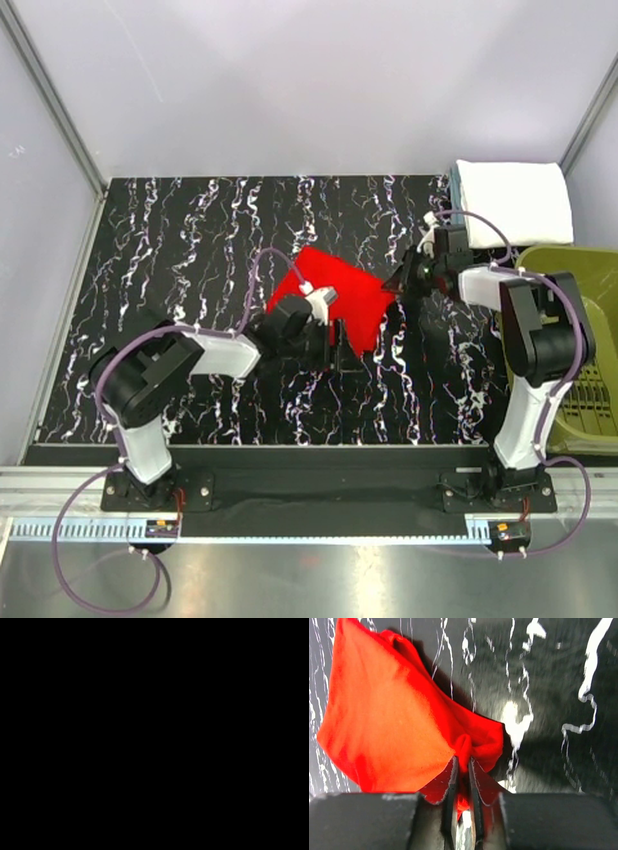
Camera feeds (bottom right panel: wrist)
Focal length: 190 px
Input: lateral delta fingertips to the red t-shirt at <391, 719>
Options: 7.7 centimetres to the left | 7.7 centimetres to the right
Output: 7.7 centimetres to the left
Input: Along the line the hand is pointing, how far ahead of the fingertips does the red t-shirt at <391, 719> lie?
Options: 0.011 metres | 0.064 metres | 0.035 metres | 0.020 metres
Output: 0.064 metres
